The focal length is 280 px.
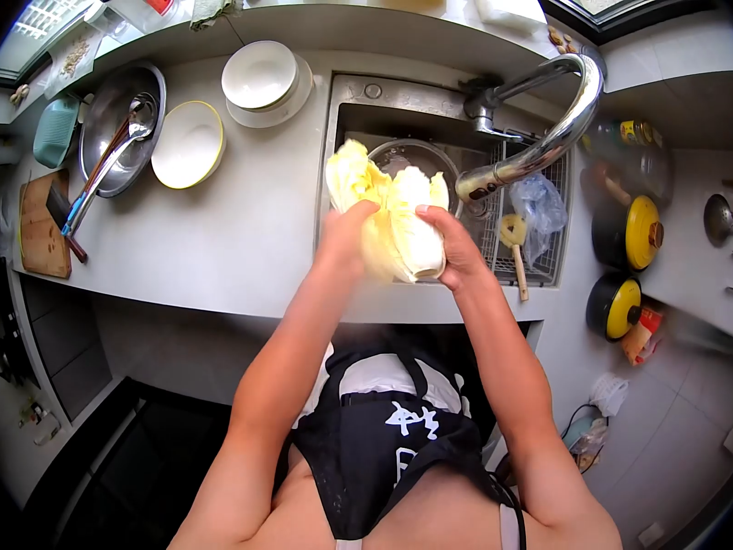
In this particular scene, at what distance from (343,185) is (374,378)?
0.31 meters

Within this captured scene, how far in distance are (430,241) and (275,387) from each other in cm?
26.3

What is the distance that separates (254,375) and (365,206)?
25.9 centimetres

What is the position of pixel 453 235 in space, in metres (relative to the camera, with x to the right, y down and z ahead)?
(0.108, -0.048, 0.335)

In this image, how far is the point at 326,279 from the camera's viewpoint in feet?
1.09

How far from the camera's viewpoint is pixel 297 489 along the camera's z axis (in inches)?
8.84

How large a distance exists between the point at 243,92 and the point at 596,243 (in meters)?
0.94

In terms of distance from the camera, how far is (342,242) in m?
0.34

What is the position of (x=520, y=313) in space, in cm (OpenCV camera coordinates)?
(40.4, 10.6, 66.3)

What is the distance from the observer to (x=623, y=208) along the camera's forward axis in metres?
0.46

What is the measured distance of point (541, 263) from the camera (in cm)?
69.6

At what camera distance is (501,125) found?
0.55 m

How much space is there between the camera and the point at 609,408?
2.354 ft

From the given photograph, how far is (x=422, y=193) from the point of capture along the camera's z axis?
36.3 cm

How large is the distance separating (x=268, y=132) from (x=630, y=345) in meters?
1.25

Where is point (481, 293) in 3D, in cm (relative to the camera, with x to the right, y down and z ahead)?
(14.8, 2.5, 34.2)

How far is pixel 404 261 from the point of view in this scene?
1.256 feet

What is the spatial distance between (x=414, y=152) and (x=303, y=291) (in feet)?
1.87
